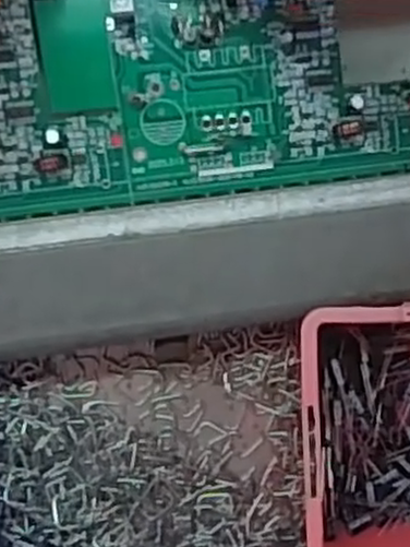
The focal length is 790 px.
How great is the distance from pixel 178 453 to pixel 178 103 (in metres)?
0.157

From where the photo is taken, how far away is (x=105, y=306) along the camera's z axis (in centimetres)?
29.5

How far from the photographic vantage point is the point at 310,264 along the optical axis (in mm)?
296

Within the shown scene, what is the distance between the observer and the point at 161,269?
29.5 cm

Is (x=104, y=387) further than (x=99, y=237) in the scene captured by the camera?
Yes

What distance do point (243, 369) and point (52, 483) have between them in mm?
99

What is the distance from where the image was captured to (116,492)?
14.20 inches

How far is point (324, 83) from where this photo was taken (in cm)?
29.9

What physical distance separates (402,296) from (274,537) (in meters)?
0.141

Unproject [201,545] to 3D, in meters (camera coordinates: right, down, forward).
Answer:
(-0.002, 0.128, 0.366)

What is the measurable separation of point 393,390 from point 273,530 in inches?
3.45

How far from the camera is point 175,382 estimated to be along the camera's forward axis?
0.360m

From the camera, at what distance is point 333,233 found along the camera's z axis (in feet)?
0.970

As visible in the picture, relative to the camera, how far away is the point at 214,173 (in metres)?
0.302

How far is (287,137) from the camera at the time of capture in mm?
301

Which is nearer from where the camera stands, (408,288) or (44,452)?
(408,288)

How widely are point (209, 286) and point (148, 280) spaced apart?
0.074 feet

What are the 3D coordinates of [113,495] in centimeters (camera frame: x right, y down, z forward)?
(-4.1, 10.1, 36.1)

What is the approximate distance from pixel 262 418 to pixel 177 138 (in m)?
0.138

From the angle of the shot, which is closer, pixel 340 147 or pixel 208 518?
pixel 340 147

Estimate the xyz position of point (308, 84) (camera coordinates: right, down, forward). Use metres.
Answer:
(0.039, -0.071, 0.299)
